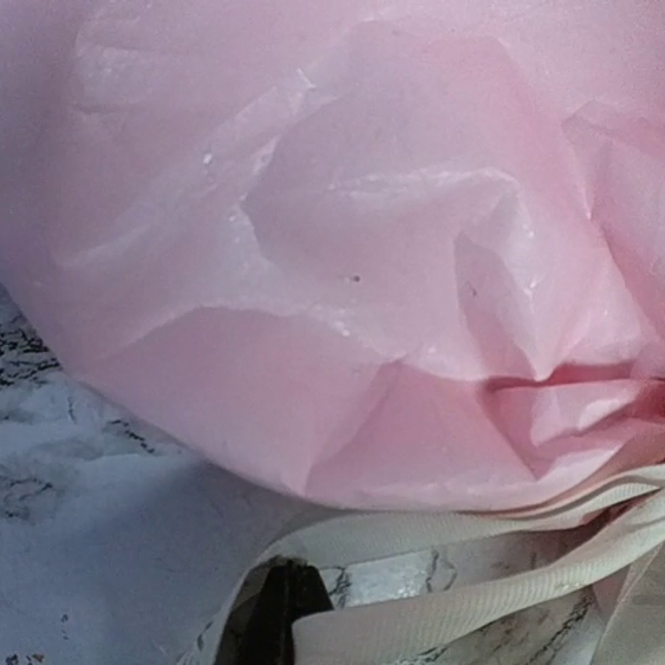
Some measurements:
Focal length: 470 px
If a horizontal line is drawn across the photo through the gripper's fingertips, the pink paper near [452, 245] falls above it.
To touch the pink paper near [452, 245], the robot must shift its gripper 0.025 m to the right, 0.072 m up and 0.007 m forward.
